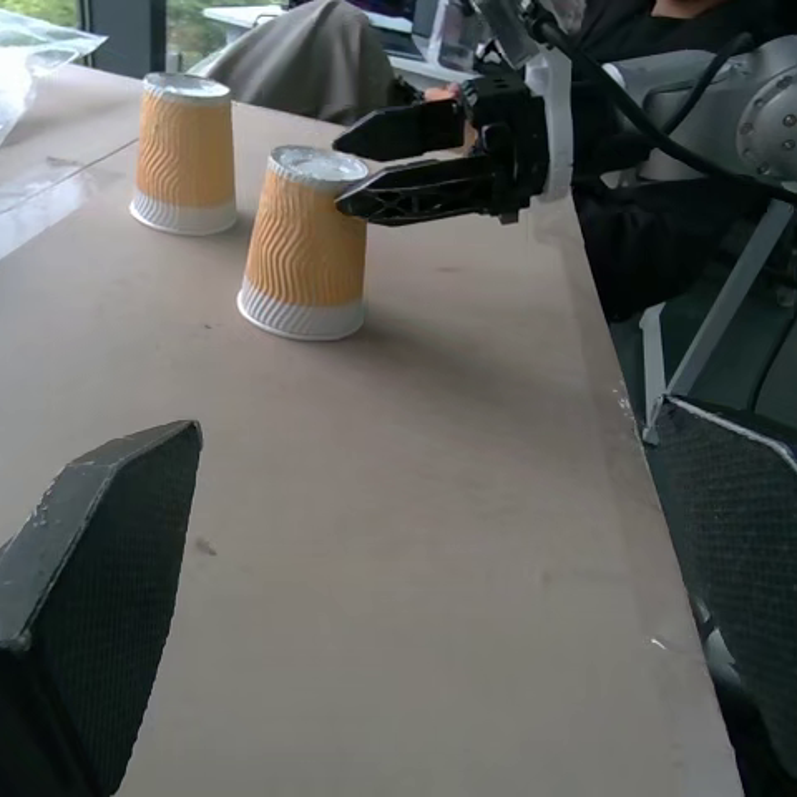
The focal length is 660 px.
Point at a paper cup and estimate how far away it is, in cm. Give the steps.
Pixel: (186, 173)
Opposite edges: (181, 232), (197, 78)
Apparent size = sqrt((197 - 181)^2 + (232 - 78)^2) = 155 px
True size ≈ 9.3 cm
Distance = focal length * true size / apparent size = 660 * 9.3 / 155 = 39.6 cm
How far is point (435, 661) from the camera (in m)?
0.212
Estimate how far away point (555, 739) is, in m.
0.198
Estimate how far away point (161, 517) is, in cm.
8.5
